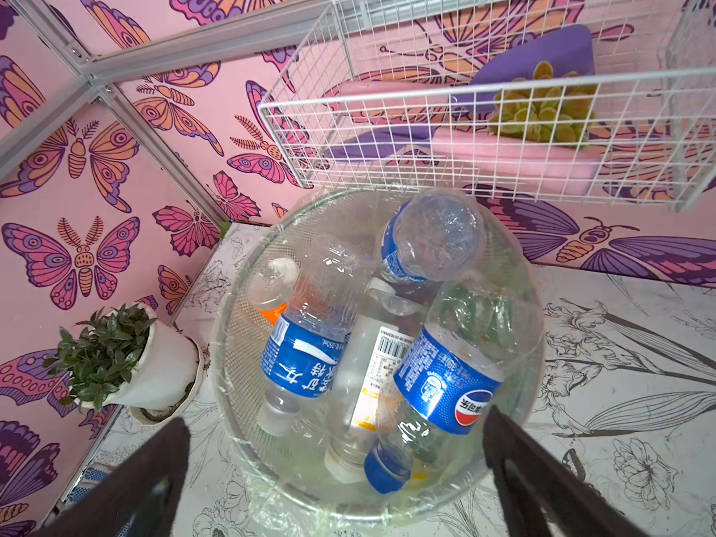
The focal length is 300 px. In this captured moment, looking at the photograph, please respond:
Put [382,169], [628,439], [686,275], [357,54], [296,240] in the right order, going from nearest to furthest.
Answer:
[382,169]
[296,240]
[357,54]
[628,439]
[686,275]

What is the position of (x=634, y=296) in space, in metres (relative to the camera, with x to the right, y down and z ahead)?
(0.390, 0.037, 0.460)

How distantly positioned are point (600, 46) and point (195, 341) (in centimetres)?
71.9

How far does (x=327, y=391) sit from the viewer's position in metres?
0.26

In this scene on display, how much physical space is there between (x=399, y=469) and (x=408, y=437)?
0.75 inches

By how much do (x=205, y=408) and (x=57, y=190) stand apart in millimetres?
453

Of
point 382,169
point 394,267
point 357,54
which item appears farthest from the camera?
point 357,54

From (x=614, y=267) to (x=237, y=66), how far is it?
620 millimetres

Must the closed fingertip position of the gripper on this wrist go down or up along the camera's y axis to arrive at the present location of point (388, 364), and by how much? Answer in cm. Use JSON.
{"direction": "down", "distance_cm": 2.1}

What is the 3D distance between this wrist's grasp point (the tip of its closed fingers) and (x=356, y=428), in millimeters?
158

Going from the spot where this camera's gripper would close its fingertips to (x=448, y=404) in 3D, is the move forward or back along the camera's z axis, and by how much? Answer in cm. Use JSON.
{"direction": "forward", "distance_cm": 9.1}

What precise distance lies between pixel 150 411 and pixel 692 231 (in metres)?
0.88

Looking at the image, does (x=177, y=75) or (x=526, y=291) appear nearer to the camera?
(x=526, y=291)

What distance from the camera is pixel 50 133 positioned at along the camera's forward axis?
1.570ft

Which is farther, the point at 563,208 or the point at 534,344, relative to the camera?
the point at 563,208

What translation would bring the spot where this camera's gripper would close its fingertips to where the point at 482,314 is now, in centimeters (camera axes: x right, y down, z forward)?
(8.7, -2.1, 10.9)

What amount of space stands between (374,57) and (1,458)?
852 millimetres

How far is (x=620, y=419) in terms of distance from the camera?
39.8 cm

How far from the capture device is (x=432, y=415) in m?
0.19

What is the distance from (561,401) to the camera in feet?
1.38

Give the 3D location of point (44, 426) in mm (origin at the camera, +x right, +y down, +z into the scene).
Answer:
(-600, 283, 538)

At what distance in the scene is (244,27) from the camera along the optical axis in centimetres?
34.0

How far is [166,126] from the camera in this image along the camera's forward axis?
580 millimetres

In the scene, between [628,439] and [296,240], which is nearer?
[296,240]

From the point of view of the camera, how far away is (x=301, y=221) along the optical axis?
32.3cm

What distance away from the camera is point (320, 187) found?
315 millimetres

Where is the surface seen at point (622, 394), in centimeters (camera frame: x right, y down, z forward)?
(33.1, 14.8, 41.0)
